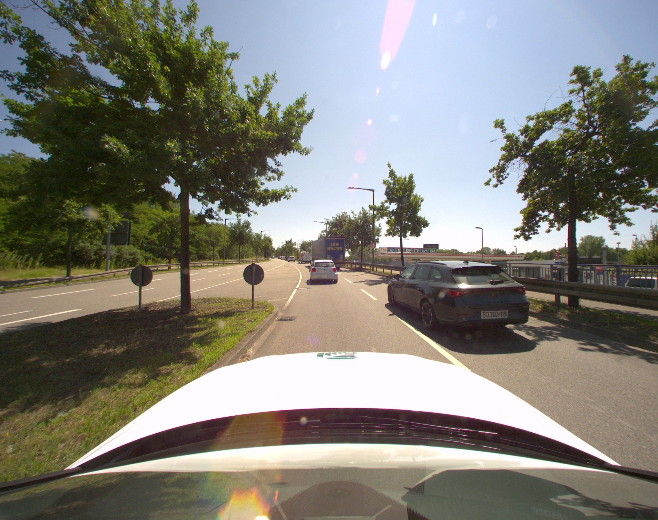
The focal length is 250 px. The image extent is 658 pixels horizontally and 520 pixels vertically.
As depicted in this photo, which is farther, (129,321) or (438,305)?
(129,321)

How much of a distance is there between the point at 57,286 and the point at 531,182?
23623mm

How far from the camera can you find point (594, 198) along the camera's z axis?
7.31 meters

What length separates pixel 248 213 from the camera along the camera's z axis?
22.6 feet

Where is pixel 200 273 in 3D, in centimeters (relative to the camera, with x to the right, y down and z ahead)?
(-1393, 157, 2579)

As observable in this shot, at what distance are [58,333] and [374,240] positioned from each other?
2837 centimetres

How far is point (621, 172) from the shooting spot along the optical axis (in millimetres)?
5571

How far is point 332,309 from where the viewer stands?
7.50m

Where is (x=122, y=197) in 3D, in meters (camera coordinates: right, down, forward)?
(-5.87, -1.68, 6.85)

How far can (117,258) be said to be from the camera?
2774 cm

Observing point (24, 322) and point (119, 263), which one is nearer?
point (24, 322)

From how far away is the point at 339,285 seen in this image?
1403 cm

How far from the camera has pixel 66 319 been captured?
5920 millimetres

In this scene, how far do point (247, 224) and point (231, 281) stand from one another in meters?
38.1

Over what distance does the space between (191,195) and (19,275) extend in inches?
912

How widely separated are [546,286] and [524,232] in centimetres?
274

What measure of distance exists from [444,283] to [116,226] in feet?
76.7

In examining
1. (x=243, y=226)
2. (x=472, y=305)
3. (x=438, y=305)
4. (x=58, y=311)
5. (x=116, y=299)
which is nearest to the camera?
(x=472, y=305)

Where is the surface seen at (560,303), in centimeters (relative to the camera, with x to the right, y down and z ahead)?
(585, 115, 634)

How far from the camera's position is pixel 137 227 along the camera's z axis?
35.3m

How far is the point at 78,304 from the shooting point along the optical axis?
358 inches

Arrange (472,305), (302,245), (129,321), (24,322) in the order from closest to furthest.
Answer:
(472,305), (129,321), (24,322), (302,245)

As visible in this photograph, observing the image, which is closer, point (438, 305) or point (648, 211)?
point (438, 305)
